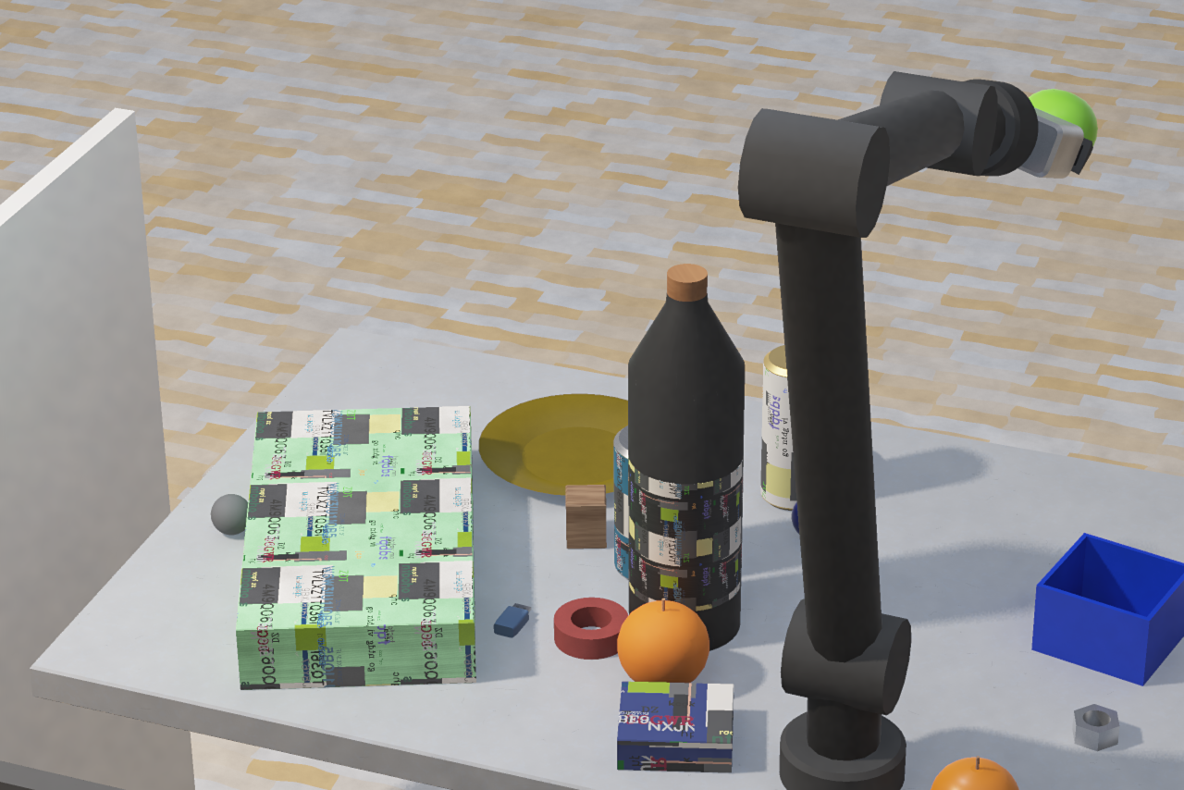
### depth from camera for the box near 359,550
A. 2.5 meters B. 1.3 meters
A

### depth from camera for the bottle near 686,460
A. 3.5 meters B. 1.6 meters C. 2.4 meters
C

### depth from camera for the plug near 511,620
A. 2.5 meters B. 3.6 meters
A

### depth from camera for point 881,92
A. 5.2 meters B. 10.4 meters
A

